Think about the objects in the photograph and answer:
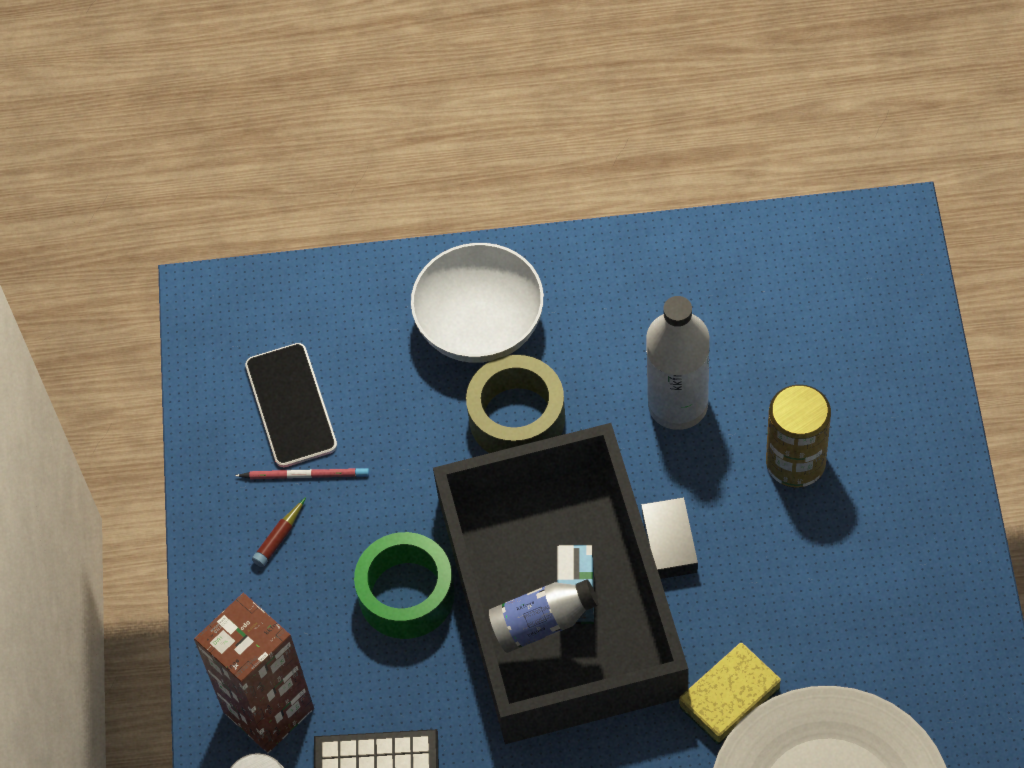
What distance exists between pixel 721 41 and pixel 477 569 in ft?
4.549

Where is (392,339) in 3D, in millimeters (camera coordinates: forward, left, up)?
(3004, 137, 51)

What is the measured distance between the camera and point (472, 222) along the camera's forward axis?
12.623ft

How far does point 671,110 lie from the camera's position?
392.5 centimetres

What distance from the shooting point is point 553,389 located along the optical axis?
9.531ft

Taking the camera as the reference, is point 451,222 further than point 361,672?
Yes

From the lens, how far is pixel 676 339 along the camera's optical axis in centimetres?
278.2

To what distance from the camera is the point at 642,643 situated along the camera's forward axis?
2.799 meters

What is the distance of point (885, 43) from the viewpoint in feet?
13.001

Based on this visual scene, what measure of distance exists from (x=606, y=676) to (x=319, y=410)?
0.457 meters

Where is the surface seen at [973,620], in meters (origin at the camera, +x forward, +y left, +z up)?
(2.793, -0.491, -0.252)

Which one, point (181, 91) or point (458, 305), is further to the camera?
point (181, 91)

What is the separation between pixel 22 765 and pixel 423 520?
0.529 m

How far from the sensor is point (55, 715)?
315.4 centimetres

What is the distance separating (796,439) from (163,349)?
74.7cm

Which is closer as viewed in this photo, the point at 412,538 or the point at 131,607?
the point at 412,538

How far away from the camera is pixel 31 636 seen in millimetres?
3060

